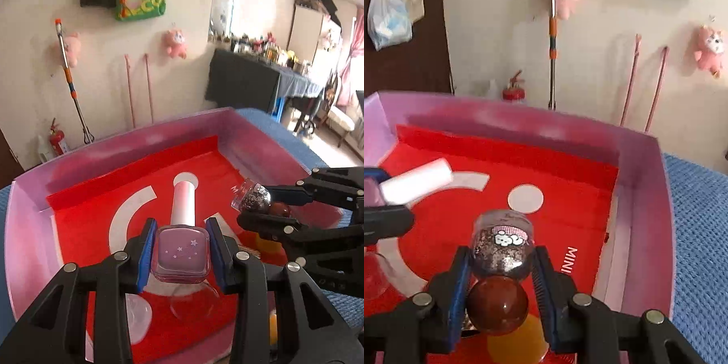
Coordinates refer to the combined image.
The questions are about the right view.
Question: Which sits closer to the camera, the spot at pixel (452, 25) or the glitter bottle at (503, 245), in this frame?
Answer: The glitter bottle at (503, 245)

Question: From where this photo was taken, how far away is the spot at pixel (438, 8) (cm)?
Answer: 102.4 centimeters

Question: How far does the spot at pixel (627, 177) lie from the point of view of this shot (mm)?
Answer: 226 millimeters

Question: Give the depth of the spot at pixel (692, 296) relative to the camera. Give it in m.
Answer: 0.168 meters

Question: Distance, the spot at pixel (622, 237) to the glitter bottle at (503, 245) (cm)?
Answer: 12.9 centimeters

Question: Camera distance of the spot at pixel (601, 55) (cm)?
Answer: 110.4 centimeters

